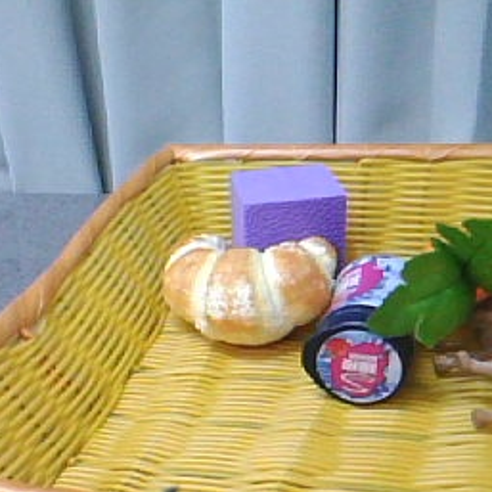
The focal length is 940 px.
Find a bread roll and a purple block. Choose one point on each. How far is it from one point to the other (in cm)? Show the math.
Bread roll: at (244, 297), depth ≈ 49.2 cm
Purple block: at (290, 201), depth ≈ 52.8 cm
Gap in the image plane ≈ 6.3 cm
Depth gap = 52.8 - 49.2 = 3.6 cm
Total distance = √(gap in the image plane² + depth gap²) = √(6.3² + 3.6²) = 7.3 cm
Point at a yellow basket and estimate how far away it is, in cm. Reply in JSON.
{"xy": [87, 402], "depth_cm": 46.6}
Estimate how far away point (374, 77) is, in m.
0.699
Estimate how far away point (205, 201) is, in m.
0.614
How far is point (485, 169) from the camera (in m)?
0.574
